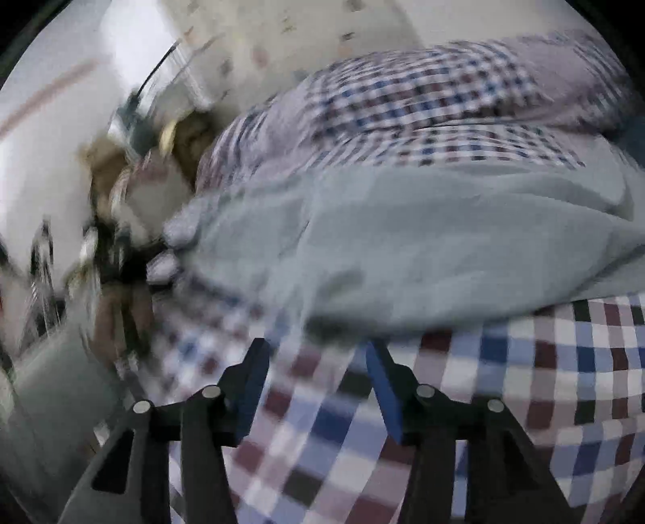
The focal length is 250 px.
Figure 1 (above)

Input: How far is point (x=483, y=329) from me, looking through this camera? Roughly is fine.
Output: 18 cm
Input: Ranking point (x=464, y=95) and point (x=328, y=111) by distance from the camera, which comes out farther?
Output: point (x=328, y=111)
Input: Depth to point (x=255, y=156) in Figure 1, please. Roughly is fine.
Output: 76 cm
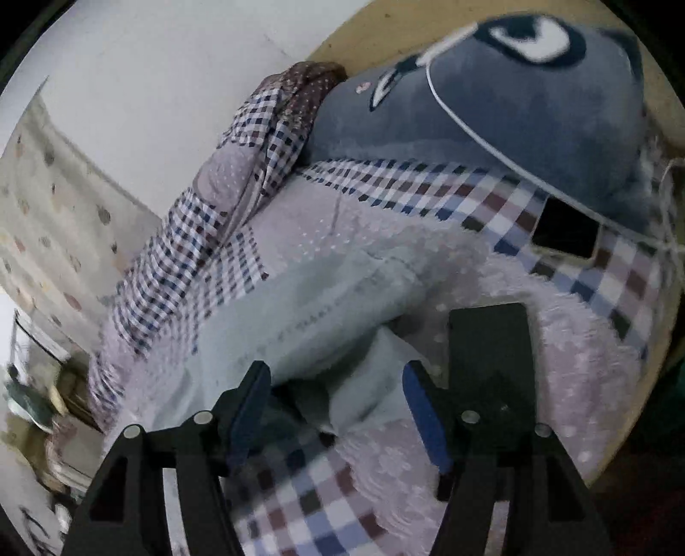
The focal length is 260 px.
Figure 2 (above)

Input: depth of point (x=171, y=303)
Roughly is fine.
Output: 82 cm
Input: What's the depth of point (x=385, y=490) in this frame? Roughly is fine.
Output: 18 cm
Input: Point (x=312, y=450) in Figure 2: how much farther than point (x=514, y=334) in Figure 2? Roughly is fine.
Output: 5 cm
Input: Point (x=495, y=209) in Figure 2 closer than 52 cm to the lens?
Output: yep
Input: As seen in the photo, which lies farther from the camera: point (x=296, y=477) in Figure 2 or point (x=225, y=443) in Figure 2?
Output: point (x=296, y=477) in Figure 2
